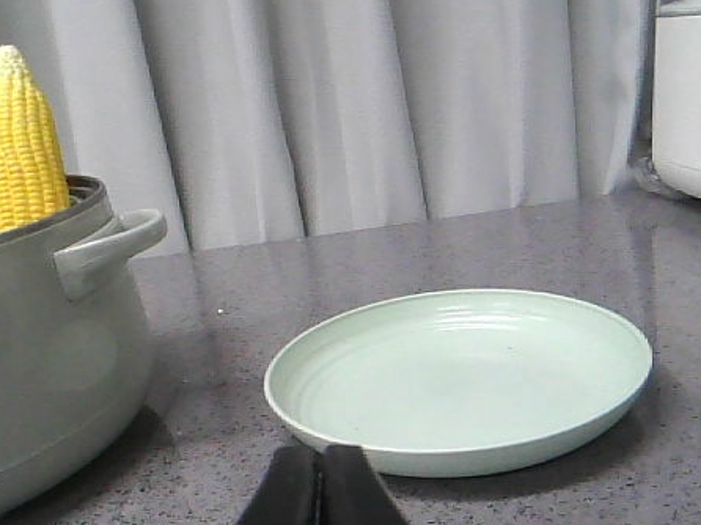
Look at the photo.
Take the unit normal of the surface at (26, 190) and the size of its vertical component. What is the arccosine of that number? about 65°
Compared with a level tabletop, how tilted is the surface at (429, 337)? about 14°
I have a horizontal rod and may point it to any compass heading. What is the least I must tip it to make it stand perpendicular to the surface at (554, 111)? about 2°
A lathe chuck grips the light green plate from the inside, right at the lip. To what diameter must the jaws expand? about 18.9 cm
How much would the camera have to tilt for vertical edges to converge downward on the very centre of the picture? about 74°
